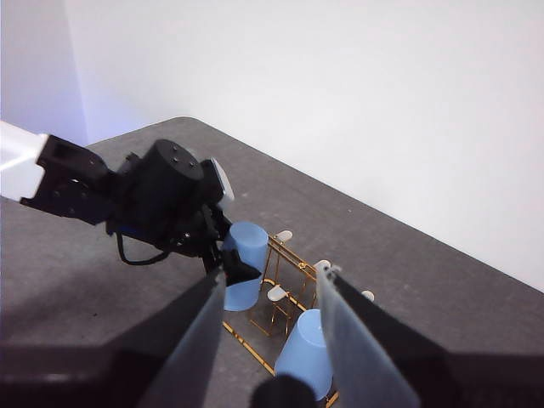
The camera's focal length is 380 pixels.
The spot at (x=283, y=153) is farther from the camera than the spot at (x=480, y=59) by 15 inches.
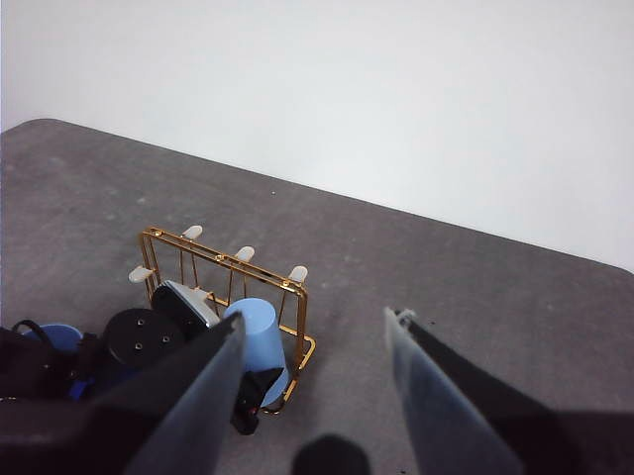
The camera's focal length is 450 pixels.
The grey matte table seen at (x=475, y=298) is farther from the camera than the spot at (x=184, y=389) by 26 inches.
